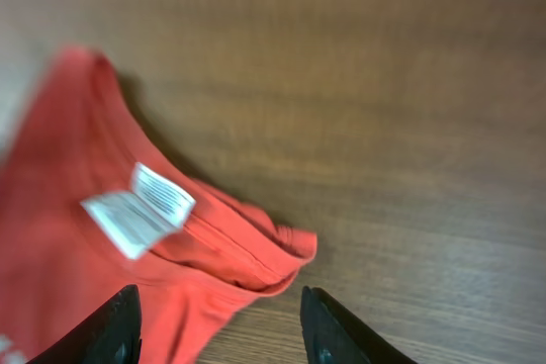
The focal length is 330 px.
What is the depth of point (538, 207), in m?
0.201
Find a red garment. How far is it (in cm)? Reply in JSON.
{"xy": [30, 267], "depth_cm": 21.5}
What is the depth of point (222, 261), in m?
0.200
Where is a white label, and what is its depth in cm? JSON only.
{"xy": [141, 215], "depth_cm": 20.4}
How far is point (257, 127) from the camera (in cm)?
21.9
